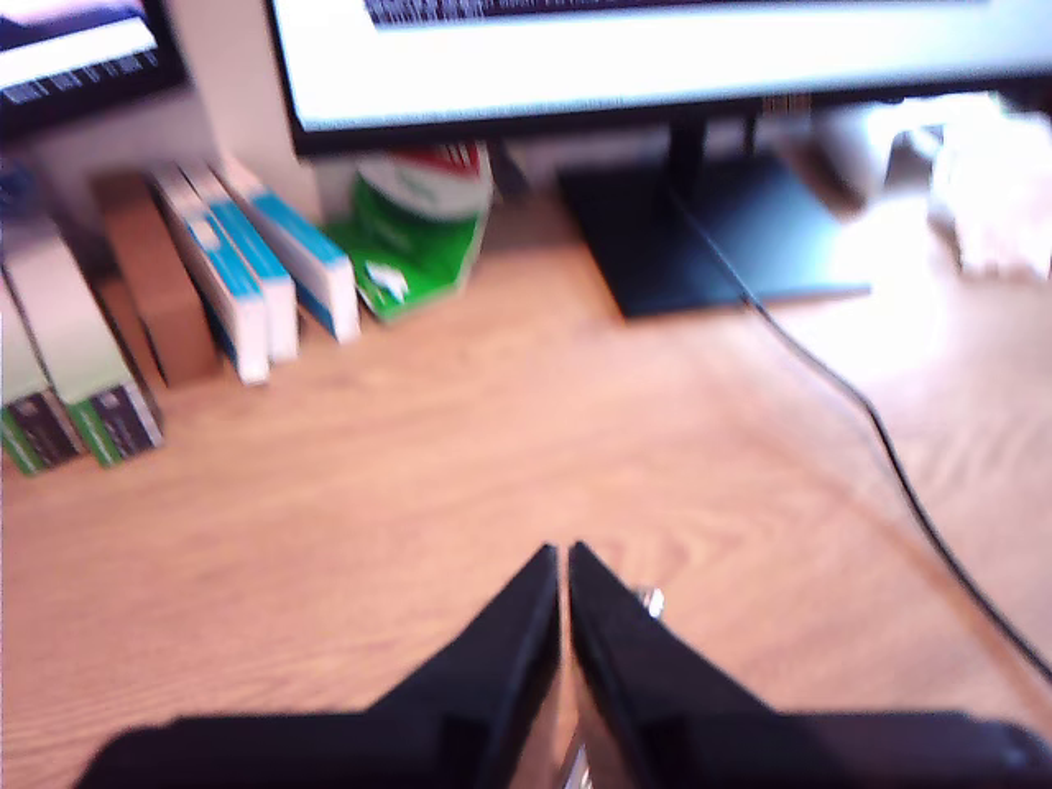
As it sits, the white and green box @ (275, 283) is 0.051 m tall.
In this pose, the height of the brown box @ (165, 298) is 0.053 m.
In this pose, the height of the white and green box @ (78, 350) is 0.049 m.
